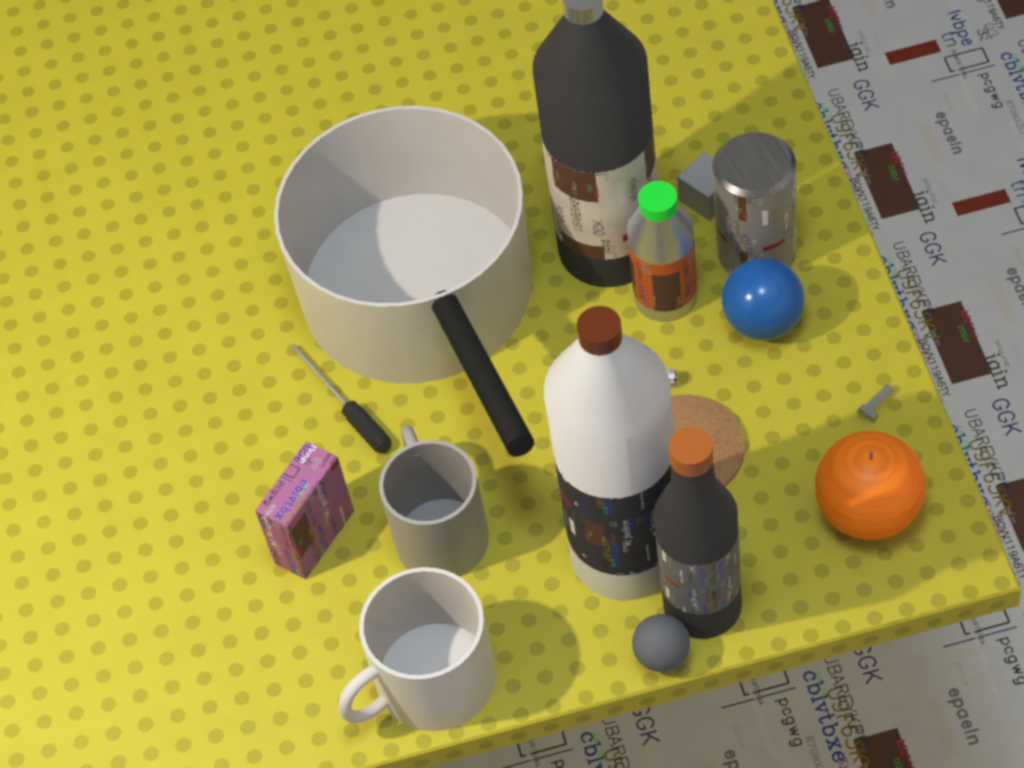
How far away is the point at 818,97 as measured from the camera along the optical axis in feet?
10.24

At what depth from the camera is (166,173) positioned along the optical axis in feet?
7.15

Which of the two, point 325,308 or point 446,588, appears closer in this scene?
point 446,588

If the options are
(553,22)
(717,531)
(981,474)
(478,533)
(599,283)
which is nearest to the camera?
(717,531)

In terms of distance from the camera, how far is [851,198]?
6.860 feet

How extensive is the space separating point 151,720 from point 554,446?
15.30 inches

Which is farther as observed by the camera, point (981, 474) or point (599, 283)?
point (981, 474)

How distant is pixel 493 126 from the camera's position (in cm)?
217.1

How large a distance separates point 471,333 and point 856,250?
35.9 cm

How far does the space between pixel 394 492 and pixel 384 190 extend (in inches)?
12.68

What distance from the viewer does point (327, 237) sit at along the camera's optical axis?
2.12m

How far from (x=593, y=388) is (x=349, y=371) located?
0.40 meters

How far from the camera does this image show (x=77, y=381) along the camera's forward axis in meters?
2.07

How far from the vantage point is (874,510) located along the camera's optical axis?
185.8 cm

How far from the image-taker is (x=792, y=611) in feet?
6.19

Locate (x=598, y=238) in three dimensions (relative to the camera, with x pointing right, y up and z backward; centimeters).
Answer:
(7.0, 11.7, -200.9)

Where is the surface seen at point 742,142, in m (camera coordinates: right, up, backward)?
(0.183, 0.192, -1.980)
